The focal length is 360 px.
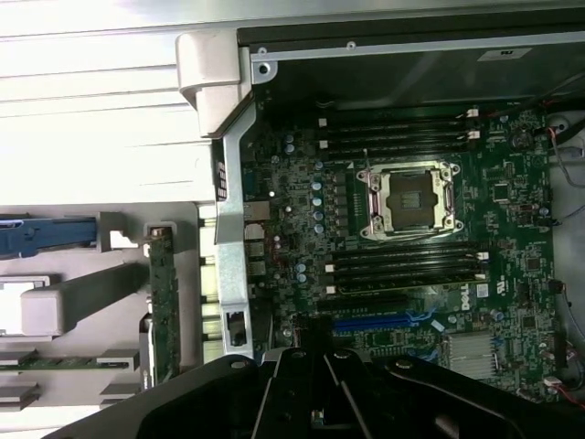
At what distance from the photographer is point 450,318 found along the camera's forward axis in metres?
0.355

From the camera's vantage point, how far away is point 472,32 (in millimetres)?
201

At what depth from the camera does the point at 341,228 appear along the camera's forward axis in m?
0.350

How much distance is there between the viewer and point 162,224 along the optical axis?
1.060 feet

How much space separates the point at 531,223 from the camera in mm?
352

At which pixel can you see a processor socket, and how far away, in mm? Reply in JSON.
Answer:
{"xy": [407, 197], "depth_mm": 348}

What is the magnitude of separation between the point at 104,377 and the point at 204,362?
103 millimetres

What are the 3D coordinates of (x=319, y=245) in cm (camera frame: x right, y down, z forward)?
(2.7, 2.1, 35.1)

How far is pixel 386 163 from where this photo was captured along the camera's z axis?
1.144 feet

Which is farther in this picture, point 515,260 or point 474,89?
point 515,260

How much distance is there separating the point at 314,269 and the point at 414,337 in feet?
0.398

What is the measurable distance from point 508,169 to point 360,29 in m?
0.239

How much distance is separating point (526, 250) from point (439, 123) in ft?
0.501

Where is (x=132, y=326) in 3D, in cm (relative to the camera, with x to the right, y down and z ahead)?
(-16.2, 10.4, 36.6)

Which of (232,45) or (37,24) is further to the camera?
(37,24)

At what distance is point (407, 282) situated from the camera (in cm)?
35.0

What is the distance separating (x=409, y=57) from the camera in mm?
219

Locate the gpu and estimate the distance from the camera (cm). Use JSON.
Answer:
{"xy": [163, 302], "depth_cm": 30.7}

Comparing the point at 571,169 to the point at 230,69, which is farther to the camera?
the point at 571,169
